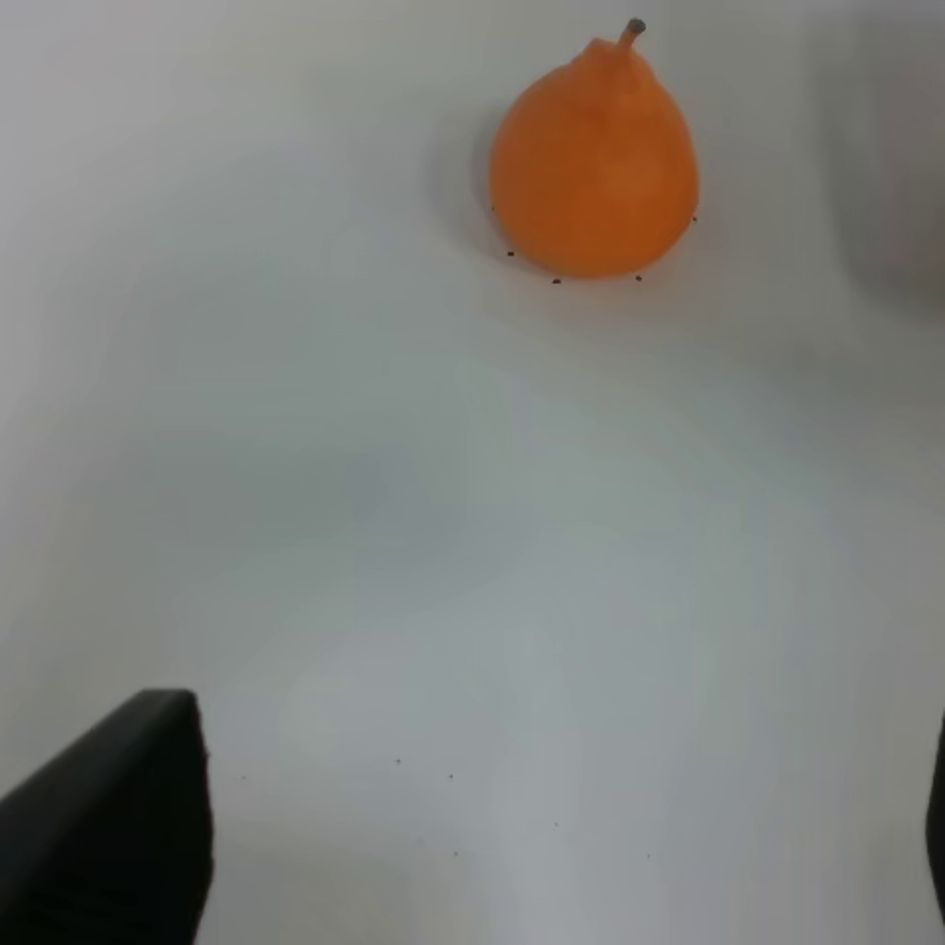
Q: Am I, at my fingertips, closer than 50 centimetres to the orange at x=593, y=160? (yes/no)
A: yes
